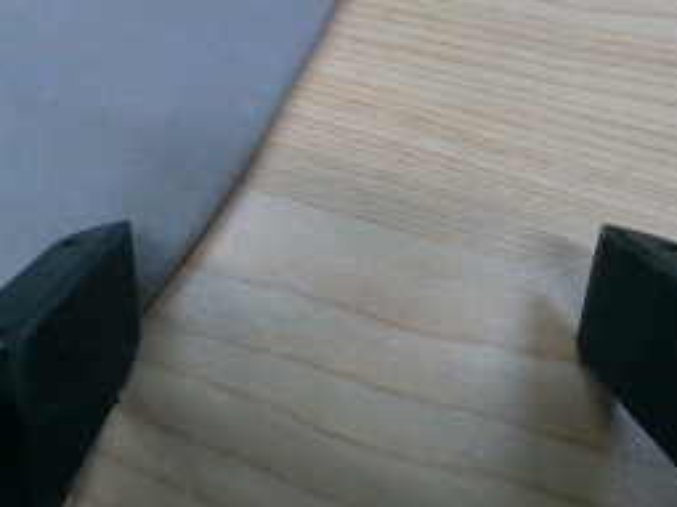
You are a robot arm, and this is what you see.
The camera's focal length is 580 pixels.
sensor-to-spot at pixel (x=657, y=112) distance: 0.130 m
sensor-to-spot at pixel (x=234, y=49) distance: 0.134 m
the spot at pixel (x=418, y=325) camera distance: 0.107 m
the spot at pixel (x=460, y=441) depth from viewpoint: 0.098 m
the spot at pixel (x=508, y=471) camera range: 0.096 m
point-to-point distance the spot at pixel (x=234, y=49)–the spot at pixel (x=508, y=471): 0.105 m
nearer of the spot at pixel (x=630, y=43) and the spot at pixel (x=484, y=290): the spot at pixel (x=484, y=290)
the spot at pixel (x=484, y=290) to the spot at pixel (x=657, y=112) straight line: 0.061 m
